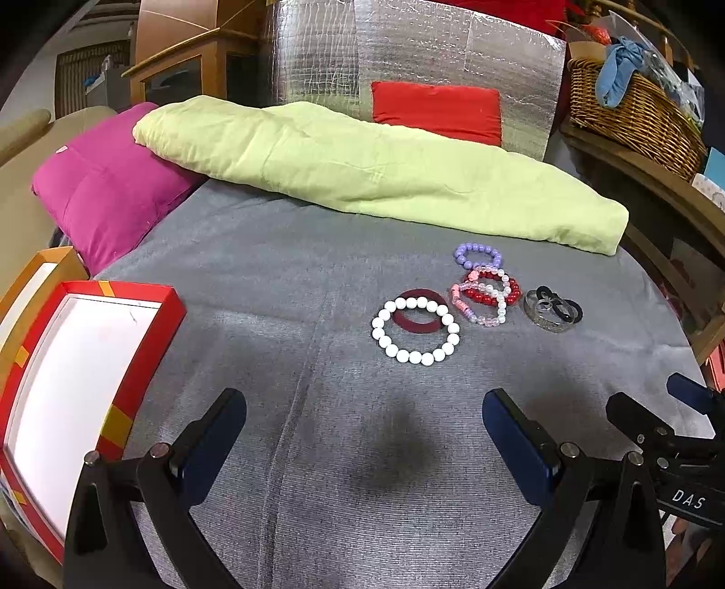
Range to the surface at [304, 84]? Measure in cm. Looks like 69 cm.
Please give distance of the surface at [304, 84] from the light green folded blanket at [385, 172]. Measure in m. Straight line: 0.71 m.
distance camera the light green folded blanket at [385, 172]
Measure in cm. I'd say 34 cm.
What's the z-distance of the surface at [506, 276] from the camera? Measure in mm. Roughly 266 mm from the viewpoint.
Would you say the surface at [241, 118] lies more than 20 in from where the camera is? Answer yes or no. No.
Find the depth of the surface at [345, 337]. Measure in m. About 0.22 m from the camera.
